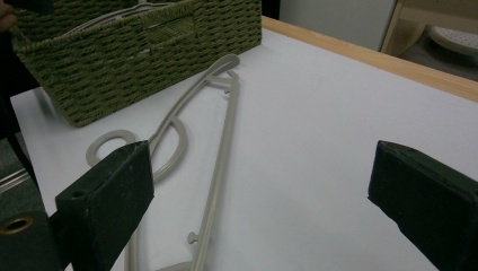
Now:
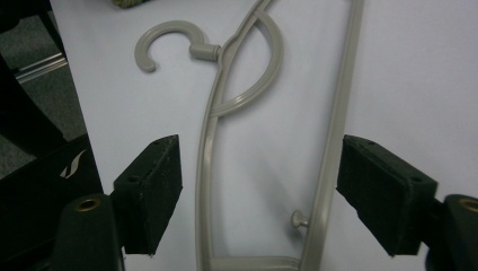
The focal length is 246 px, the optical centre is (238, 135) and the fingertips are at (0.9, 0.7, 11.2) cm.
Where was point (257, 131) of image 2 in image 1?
[172, 191]
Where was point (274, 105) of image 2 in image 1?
[183, 172]
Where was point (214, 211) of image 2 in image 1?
[141, 249]
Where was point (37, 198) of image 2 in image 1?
out of view
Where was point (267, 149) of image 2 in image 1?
[178, 201]
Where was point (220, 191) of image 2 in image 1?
[146, 235]
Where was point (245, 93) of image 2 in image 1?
[162, 167]
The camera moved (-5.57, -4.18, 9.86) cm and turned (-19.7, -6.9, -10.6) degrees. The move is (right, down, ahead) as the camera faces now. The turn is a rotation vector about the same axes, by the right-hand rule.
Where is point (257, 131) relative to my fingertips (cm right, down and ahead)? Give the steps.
Same point in image 1: (172, 191)
Lens distortion: small
With the camera's turn undone = (172, 191) rotated by (19.7, 6.9, 10.6) degrees = (202, 95)
Parallax in x = 202 - 257 = -55 px
Pixels from centre = 202 - 238 = -36 px
Depth = (focal length · move right - pixels from centre · move ahead) / parallax = (246 · (-5.57) - (-36) · 9.86) / (-55) = (-1370.22 - (-354.96)) / (-55) = -1015.26 / (-55) = 18.5 cm
Right of the camera = (x - centre x) · depth / focal length = (257 - 238) · 18.5 / 246 = 1.4 cm
Down from the camera = (y - centre y) · depth / focal length = (131 - 135) · 18.5 / 246 = -0.3 cm
Offset = (right, down, depth) - fingertips = (1.4, -0.3, 18.5) - (0.9, 0.7, 11.2) = (0.5, -1.0, 7.3) cm
Between the fingers? no
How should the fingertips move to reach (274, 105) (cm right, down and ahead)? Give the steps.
Same point in image 1: (183, 172)
Lens distortion: small
With the camera's turn undone = (183, 172) rotated by (19.7, 6.9, 10.6) degrees = (215, 79)
Parallax in x = 215 - 274 = -59 px
Pixels from centre = 215 - 238 = -23 px
Depth = (focal length · move right - pixels from centre · move ahead) / parallax = (246 · (-5.57) - (-23) · 9.86) / (-59) = (-1370.22 - (-226.78)) / (-59) = -1143.44 / (-59) = 19.4 cm
Right of the camera = (x - centre x) · depth / focal length = (274 - 238) · 19.4 / 246 = 2.8 cm
Down from the camera = (y - centre y) · depth / focal length = (105 - 135) · 19.4 / 246 = -2.4 cm
Offset = (right, down, depth) - fingertips = (2.8, -2.4, 19.4) - (0.9, 0.7, 11.2) = (1.9, -3.1, 8.2) cm
Between the fingers? no
